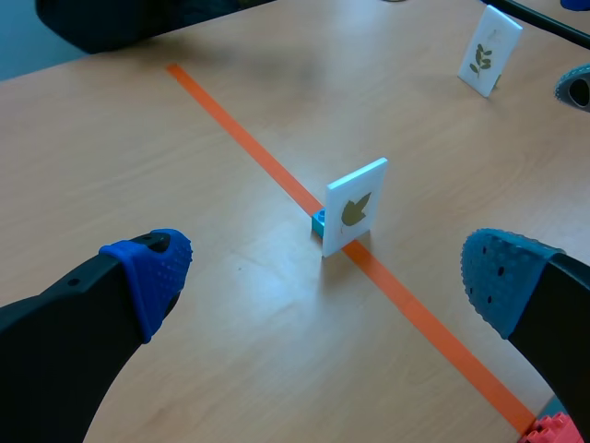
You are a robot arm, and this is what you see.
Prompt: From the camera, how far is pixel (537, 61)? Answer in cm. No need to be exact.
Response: 53

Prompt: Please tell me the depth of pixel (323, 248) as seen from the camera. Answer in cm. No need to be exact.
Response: 32

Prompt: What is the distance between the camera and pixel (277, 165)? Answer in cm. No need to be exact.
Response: 40

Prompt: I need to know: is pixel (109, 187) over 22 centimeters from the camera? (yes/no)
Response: yes

